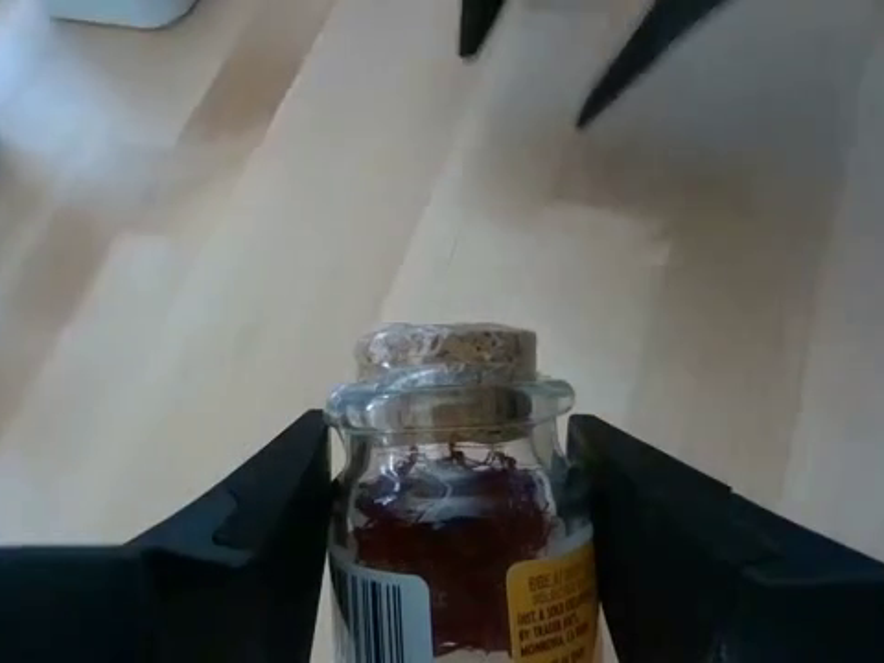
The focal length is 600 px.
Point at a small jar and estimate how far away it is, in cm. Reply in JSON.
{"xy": [461, 562], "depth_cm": 7.5}
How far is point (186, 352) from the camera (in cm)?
24.8
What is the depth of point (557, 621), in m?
0.076
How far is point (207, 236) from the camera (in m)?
0.270
